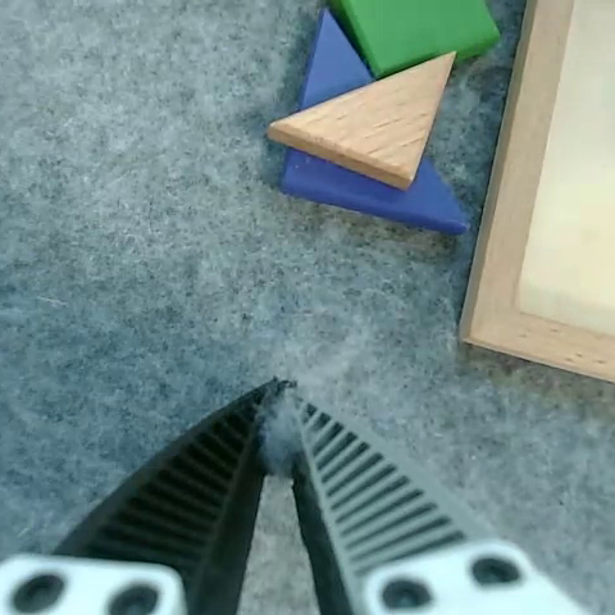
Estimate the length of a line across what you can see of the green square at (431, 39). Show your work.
Physical size ≈ 3.7 cm
Edges: (352, 39), (497, 39)
Size in the image = 497 − 352 = 145 px
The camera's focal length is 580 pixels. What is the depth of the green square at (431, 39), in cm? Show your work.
Depth = focal length × physical size / size in the image = 580 × 3.7 / 145 = 14.8 cm
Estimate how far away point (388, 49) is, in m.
0.144
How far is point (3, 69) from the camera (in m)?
0.144
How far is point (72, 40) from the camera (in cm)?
14.7
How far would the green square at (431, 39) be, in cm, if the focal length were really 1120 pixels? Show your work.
Depth = focal length × physical size / size in the image = 1120 × 3.7 / 145 = 28.6 cm
